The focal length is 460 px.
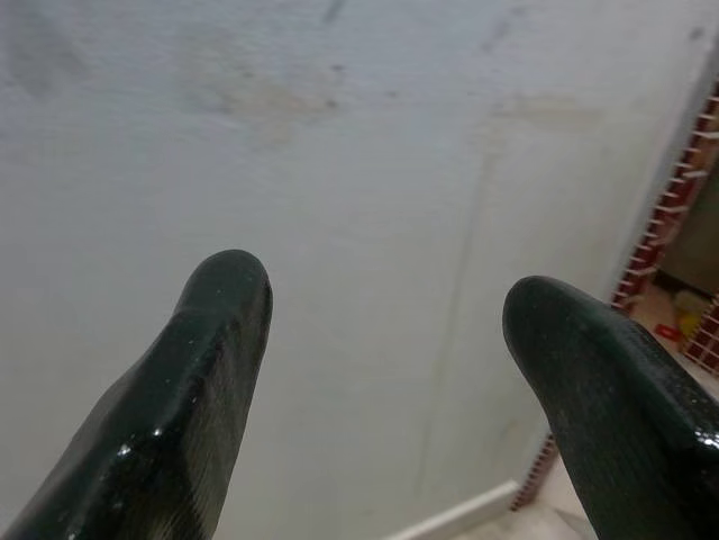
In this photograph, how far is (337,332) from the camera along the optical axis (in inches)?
19.16

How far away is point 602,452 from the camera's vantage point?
0.070m

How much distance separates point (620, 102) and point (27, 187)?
581 millimetres

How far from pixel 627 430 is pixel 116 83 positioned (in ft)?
1.151

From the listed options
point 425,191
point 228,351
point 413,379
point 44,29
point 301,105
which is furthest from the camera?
point 413,379

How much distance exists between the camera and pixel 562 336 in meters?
0.083

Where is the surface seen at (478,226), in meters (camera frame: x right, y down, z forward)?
(0.127, -0.047, 0.509)

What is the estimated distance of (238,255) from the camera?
9.7cm

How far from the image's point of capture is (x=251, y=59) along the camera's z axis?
1.100ft

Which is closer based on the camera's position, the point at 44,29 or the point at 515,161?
the point at 44,29

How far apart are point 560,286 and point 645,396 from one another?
0.115 ft

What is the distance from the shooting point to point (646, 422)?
6.1 centimetres

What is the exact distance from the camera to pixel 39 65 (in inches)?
11.27

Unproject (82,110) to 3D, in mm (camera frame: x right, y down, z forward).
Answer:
(-189, -106, 306)

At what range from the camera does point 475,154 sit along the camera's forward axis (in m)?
0.462

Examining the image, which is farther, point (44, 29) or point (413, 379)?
point (413, 379)

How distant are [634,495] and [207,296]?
72 millimetres

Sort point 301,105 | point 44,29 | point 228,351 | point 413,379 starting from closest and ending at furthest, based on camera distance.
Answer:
point 228,351
point 44,29
point 301,105
point 413,379

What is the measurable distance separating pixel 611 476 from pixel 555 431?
0.064 feet

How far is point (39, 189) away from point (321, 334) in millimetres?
273

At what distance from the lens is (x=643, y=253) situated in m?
0.636

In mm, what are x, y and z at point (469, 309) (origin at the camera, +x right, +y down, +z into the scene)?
(130, 51, 565)

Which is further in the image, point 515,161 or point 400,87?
point 515,161
